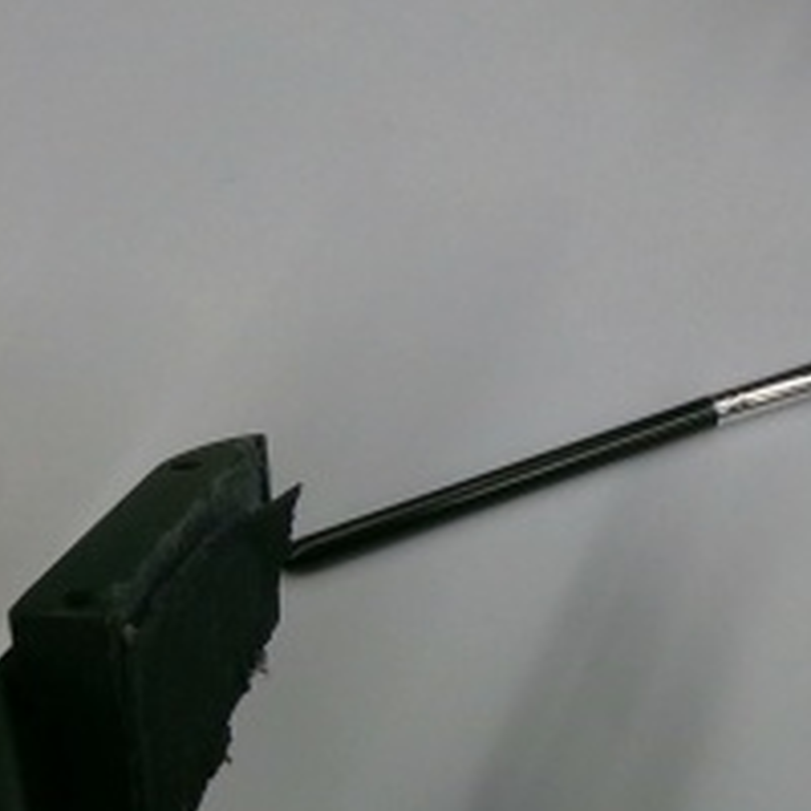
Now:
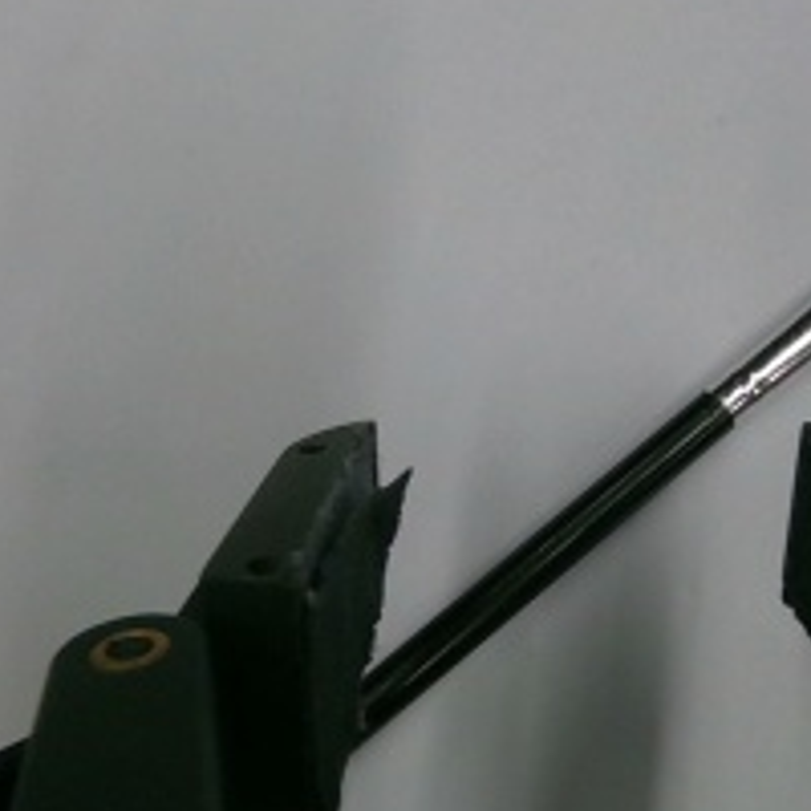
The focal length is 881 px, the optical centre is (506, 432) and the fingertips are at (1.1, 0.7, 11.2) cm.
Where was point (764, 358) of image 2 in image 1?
[756, 386]
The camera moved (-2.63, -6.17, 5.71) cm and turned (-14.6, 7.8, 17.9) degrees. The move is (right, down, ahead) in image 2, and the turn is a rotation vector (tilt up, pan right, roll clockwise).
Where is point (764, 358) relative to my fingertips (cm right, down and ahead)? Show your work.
Same point in image 1: (756, 386)
Lens distortion: small
Without the rotation = (756, 386) rotated by (14.6, -7.8, -17.9) degrees = (580, 101)
Shift in y = 101 - 358 = -257 px
Pixels from centre = 101 - 432 = -331 px
Depth = (focal length · move down - pixels from centre · move ahead) / shift = (881 · (-6.17) - (-331) · 5.71) / (-257) = (-5435.77 - (-1890.01)) / (-257) = -3545.76 / (-257) = 13.8 cm
Right of the camera = (x - centre x) · depth / focal length = (764 - 506) · 13.8 / 881 = 4.0 cm
Down from the camera = (y - centre y) · depth / focal length = (358 - 432) · 13.8 / 881 = -1.2 cm
From the fingertips = (right, down, depth) - fingertips = (4.0, -1.2, 13.8) - (1.1, 0.7, 11.2) = (2.9, -1.9, 2.6) cm
Between the fingers? no
